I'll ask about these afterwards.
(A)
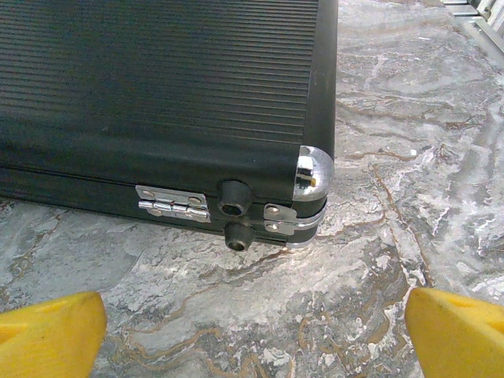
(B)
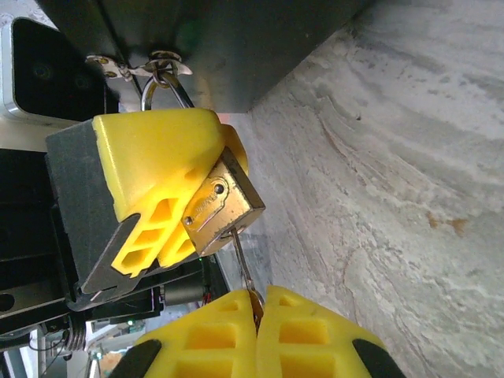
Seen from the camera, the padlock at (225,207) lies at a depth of 9.7 centimeters.
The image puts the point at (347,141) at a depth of 11.8 centimeters.
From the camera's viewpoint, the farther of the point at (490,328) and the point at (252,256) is the point at (252,256).
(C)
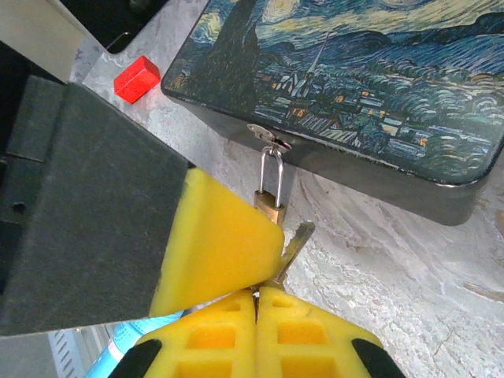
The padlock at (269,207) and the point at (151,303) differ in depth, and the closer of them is the point at (151,303).
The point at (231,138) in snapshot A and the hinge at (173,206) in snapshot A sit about 4.2 centimeters from each other.
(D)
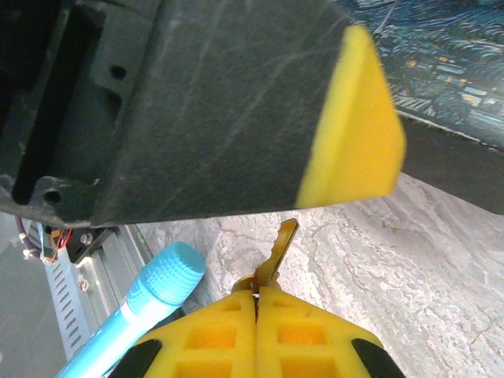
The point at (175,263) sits 23.7 centimeters from the camera.
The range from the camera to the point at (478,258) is 18.4 centimeters.
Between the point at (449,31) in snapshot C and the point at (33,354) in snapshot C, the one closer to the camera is the point at (449,31) in snapshot C.
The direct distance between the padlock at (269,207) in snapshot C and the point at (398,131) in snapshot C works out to 11.7 centimeters.
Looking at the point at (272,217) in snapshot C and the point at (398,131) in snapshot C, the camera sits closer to the point at (398,131) in snapshot C.
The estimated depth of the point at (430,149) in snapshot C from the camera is 13.5 centimeters.
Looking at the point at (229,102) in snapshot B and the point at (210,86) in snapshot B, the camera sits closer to the point at (210,86) in snapshot B.
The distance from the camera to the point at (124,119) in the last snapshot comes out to 5.3 centimeters.
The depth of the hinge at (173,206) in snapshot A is 13.7 centimeters.
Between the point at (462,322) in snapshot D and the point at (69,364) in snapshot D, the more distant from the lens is the point at (69,364) in snapshot D.
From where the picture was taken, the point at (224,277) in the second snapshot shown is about 35.4 centimeters away.
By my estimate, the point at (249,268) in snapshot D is 25.3 centimeters from the camera.
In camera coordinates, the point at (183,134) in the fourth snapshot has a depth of 5.2 centimeters.
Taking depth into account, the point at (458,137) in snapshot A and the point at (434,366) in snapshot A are 18.0 centimeters apart.
